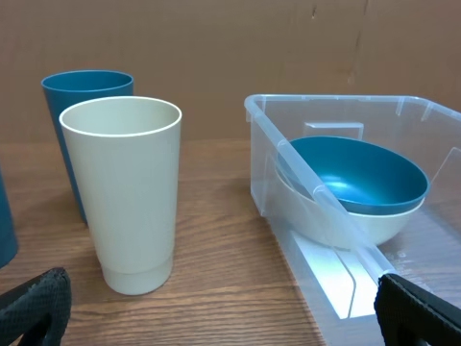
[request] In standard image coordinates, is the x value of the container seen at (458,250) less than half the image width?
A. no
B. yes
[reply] A
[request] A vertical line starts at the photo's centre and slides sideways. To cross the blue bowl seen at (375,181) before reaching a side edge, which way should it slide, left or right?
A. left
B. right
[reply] B
